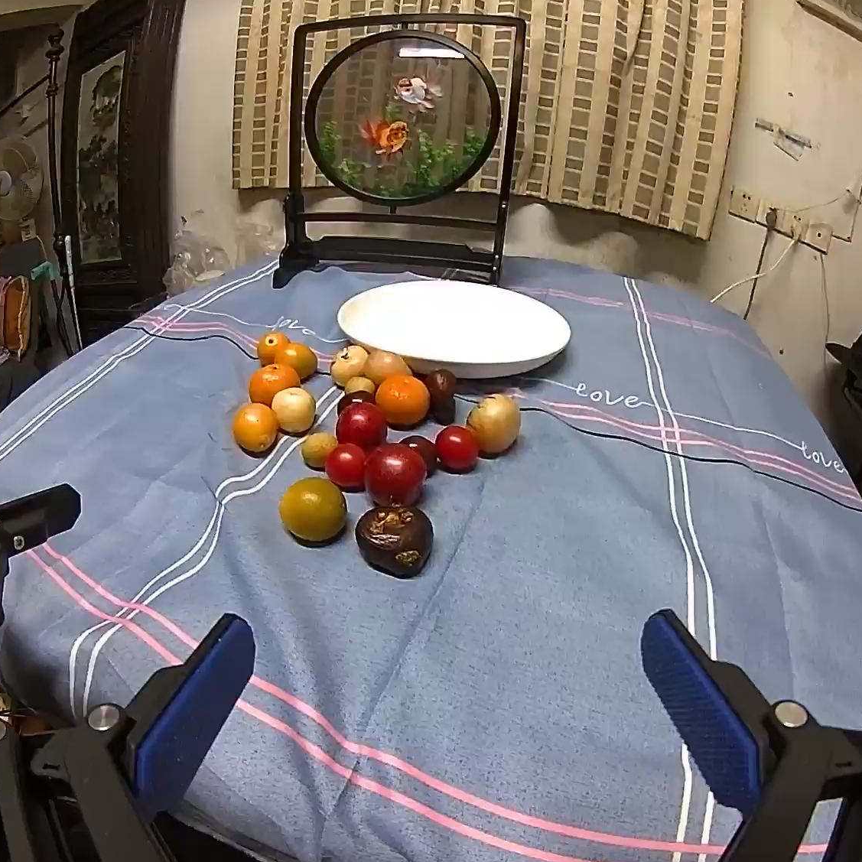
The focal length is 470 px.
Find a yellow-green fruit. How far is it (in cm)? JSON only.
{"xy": [312, 509], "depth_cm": 26.9}
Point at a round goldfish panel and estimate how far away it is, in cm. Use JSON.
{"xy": [406, 121], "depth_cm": 55.0}
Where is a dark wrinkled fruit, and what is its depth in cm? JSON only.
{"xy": [392, 539], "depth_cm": 26.0}
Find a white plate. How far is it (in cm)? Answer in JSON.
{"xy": [456, 325], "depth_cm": 54.8}
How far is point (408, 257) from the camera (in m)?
0.689
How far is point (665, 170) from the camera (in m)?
0.873
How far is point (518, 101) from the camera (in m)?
0.505
